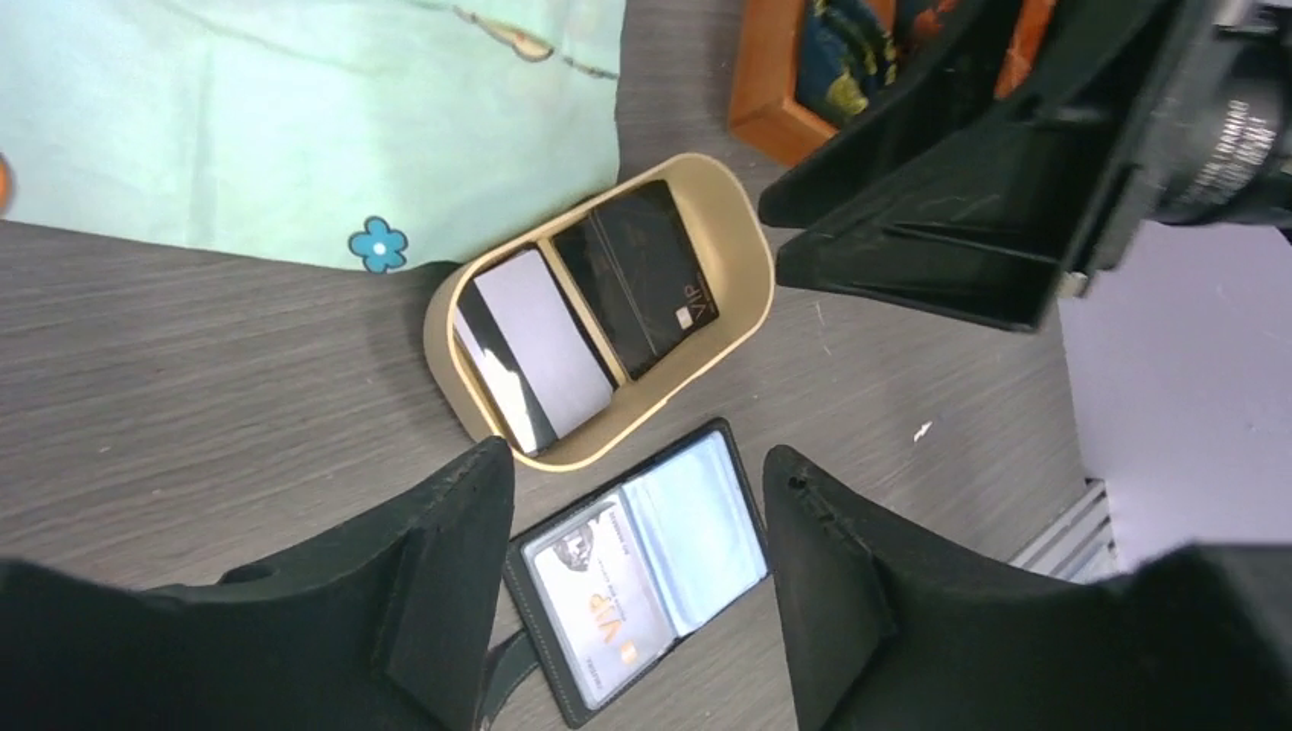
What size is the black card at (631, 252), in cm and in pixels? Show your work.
Real size: about 8.5 cm
Opposite edges: (603, 203), (681, 339)
Size in pixels = sqrt((681 - 603)^2 + (339 - 203)^2) = 157 px
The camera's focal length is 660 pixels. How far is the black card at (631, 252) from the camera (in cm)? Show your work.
Distance = focal length * real size / size in pixels = 660 * 8.5 / 157 = 35.7 cm
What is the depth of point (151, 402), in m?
0.238
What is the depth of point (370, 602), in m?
0.070
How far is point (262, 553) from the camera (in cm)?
25.7
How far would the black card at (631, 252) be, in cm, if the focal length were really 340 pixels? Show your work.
Distance = focal length * real size / size in pixels = 340 * 8.5 / 157 = 18.4 cm
